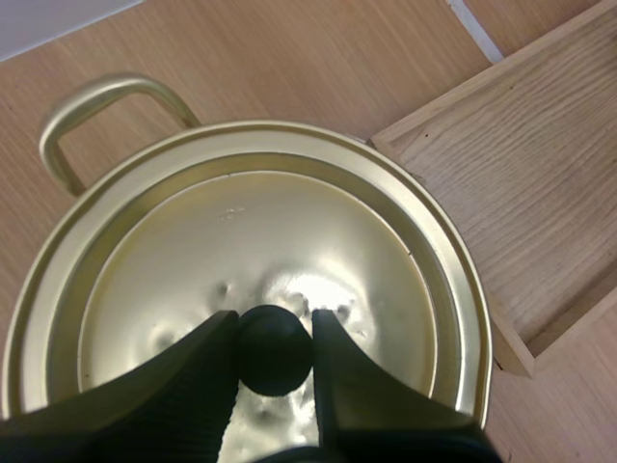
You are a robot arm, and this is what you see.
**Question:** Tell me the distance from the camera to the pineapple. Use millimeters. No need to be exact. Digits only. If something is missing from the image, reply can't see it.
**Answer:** can't see it

**Question:** Do you see a black knob anywhere?
**Answer:** yes

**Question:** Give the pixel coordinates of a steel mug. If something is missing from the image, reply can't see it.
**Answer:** can't see it

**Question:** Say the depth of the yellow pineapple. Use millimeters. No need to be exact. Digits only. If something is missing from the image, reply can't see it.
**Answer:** can't see it

**Question:** From where the camera stands, is the tray @ (x=540, y=184) or the point at (x=456, y=280) closer? If something is missing from the image, reply can't see it.
**Answer:** point at (x=456, y=280)

